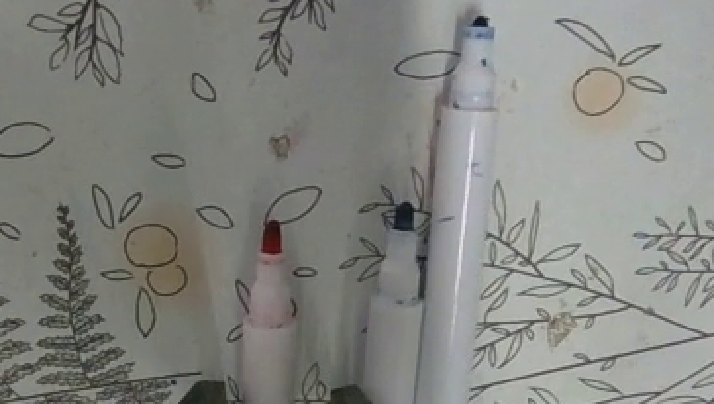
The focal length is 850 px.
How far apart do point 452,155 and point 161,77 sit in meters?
0.05

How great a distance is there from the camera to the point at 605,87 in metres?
0.15

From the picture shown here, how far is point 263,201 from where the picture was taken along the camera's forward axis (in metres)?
0.14

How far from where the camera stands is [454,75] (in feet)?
0.47

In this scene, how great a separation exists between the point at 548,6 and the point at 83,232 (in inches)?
3.30

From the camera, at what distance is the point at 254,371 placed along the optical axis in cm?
14.3

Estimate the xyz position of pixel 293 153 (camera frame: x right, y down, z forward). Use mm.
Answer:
(-11, -8, 141)

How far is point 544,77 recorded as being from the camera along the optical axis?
14.5 cm

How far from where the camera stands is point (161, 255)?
0.14 meters

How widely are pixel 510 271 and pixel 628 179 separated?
25mm

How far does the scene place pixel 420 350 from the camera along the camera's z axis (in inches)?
5.80

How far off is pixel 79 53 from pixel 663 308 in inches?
4.38

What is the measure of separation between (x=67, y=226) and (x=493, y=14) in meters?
0.08

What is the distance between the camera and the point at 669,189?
6.04 inches

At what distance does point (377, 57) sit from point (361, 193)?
0.072 feet

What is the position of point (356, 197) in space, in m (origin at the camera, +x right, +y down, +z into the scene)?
(-0.001, -0.001, 0.144)

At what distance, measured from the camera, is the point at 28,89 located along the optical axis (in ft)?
0.43

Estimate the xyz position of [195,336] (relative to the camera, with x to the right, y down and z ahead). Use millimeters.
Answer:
(-29, 24, 145)
